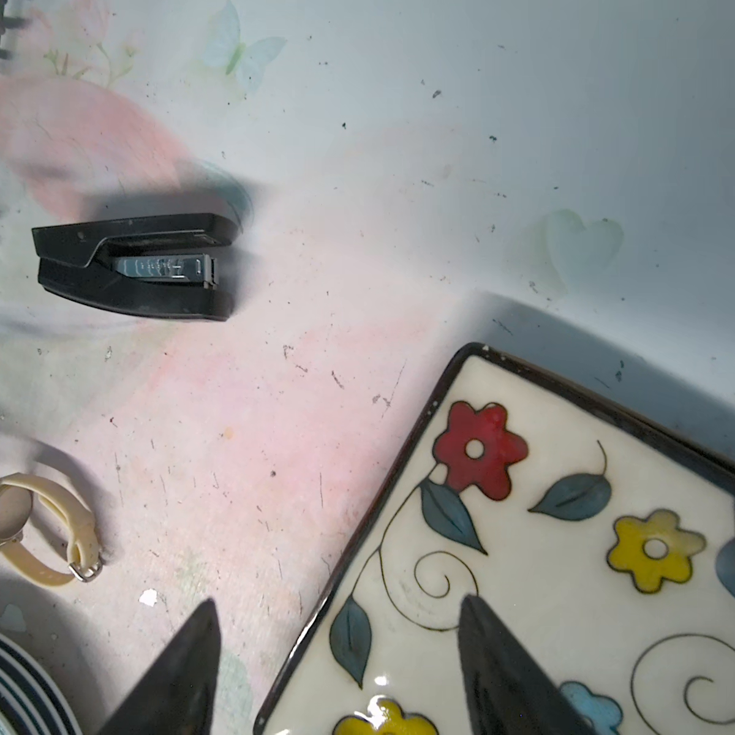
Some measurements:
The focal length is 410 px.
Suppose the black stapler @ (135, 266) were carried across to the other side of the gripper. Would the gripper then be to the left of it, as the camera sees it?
yes
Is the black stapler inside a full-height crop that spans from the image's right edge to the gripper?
no
